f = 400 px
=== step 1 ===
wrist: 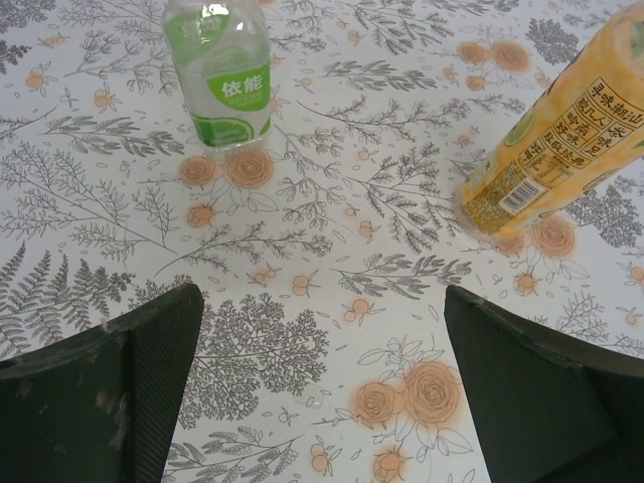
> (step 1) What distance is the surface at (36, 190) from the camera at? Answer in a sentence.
The z-distance from the camera to the surface at (36, 190) is 29.7 cm.
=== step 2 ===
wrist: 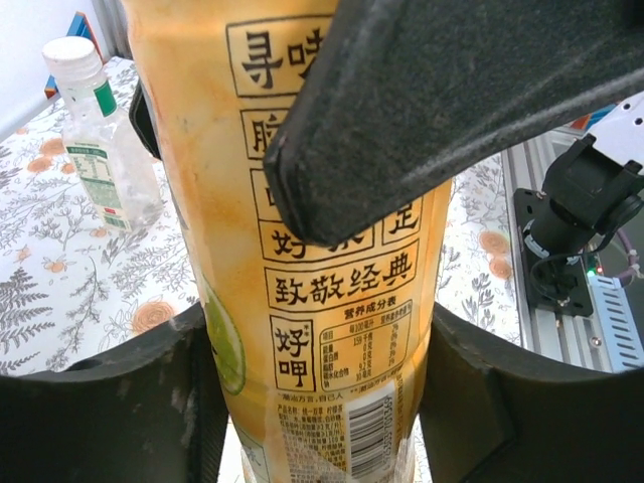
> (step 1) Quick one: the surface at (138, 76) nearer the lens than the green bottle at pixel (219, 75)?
No.
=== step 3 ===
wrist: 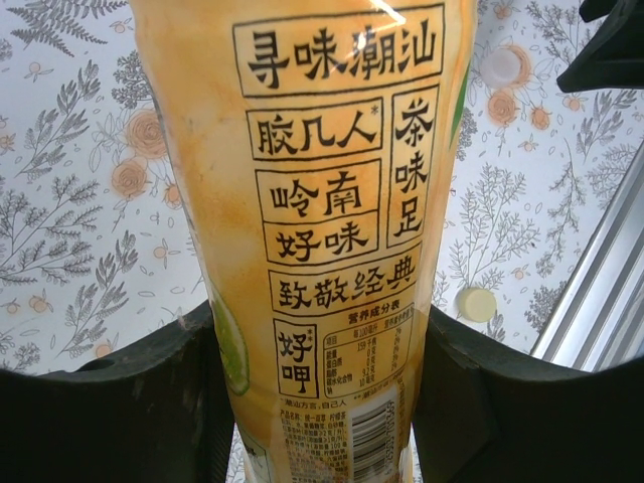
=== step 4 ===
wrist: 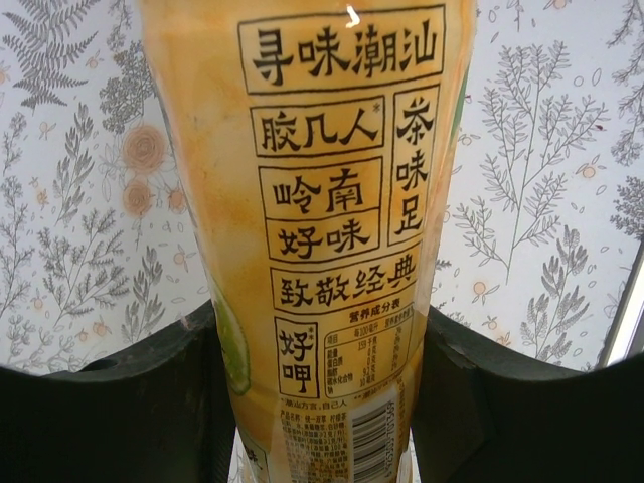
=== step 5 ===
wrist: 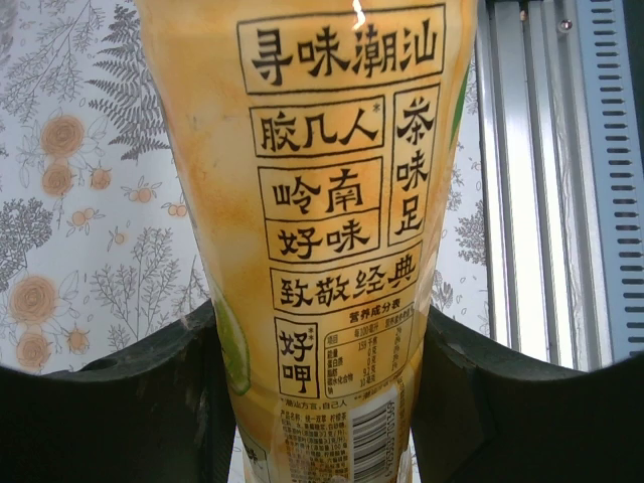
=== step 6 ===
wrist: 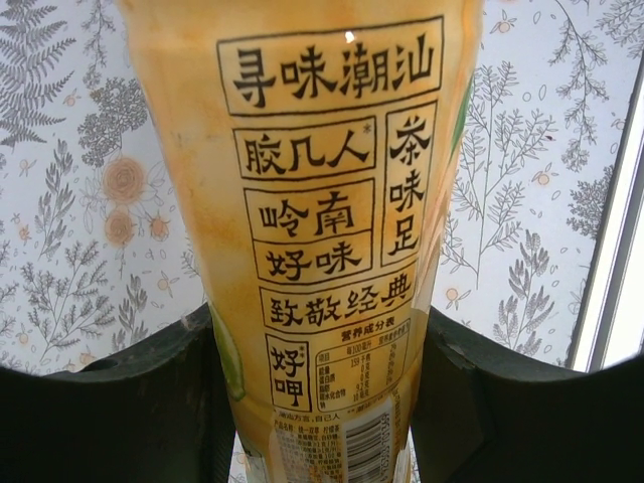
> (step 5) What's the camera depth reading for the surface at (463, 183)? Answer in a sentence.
From the lens, the surface at (463, 183) is about 33.1 cm away.
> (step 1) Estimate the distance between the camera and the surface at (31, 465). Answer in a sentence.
The surface at (31, 465) has a depth from the camera of 6.4 cm.
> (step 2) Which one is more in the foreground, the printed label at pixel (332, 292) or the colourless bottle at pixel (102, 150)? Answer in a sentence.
Checking the printed label at pixel (332, 292) against the colourless bottle at pixel (102, 150), the one with less depth is the printed label.
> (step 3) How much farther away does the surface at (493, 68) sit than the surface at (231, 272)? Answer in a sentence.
From the camera, the surface at (493, 68) is more distant than the surface at (231, 272) by 29.1 cm.
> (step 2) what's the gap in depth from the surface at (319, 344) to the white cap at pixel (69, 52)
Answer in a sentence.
From the camera, the white cap at pixel (69, 52) is more distant than the surface at (319, 344) by 24.5 cm.
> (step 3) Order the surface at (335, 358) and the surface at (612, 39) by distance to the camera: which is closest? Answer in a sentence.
Of the two, the surface at (335, 358) and the surface at (612, 39), the one nearest the camera is the surface at (335, 358).
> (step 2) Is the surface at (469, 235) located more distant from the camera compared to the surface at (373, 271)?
Yes.
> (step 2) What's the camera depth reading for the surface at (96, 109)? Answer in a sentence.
From where the picture was taken, the surface at (96, 109) is about 34.7 cm away.
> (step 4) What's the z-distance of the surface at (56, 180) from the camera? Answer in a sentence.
Looking through the camera, the surface at (56, 180) is about 35.1 cm away.
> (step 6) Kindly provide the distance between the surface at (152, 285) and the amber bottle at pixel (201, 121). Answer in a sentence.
The actual distance between the surface at (152, 285) and the amber bottle at pixel (201, 121) is close to 30.8 cm.
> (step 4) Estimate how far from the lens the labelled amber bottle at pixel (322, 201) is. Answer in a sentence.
The labelled amber bottle at pixel (322, 201) sits 5.9 cm from the camera.
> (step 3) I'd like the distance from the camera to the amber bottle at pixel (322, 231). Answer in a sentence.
Relative to the camera, the amber bottle at pixel (322, 231) sits at a depth of 6.1 cm.
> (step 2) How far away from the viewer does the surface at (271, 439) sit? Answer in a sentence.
As far as I can tell, the surface at (271, 439) is 9.0 cm from the camera.
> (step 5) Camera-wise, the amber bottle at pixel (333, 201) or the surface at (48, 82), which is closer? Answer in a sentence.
Looking at the amber bottle at pixel (333, 201) and the surface at (48, 82), the camera sits closer to the amber bottle at pixel (333, 201).
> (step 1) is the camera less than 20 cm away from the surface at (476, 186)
No.
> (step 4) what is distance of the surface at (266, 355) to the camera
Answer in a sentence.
From where the picture was taken, the surface at (266, 355) is about 7.7 cm away.
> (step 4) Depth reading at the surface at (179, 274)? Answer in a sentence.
Seen from the camera, the surface at (179, 274) lies at a depth of 32.8 cm.
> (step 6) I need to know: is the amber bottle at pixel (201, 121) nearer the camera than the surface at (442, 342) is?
Yes.
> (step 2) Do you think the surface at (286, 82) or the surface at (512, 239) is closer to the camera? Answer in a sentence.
Comparing the surface at (286, 82) with the surface at (512, 239), the nearer to the camera is the surface at (286, 82).
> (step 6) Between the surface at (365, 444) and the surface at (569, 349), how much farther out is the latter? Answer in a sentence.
From the camera, the surface at (569, 349) is more distant than the surface at (365, 444) by 18.8 cm.
